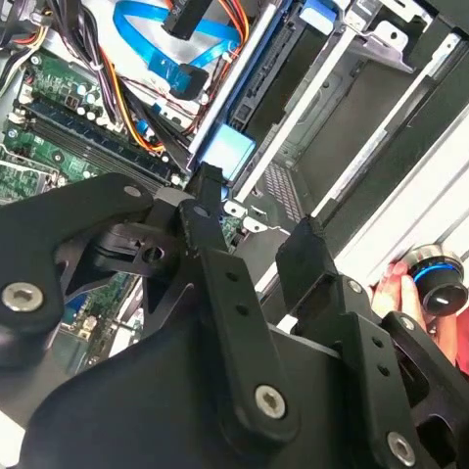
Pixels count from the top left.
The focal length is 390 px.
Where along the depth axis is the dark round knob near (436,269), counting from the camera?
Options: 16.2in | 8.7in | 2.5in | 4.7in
16.2in

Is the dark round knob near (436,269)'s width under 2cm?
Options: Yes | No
No

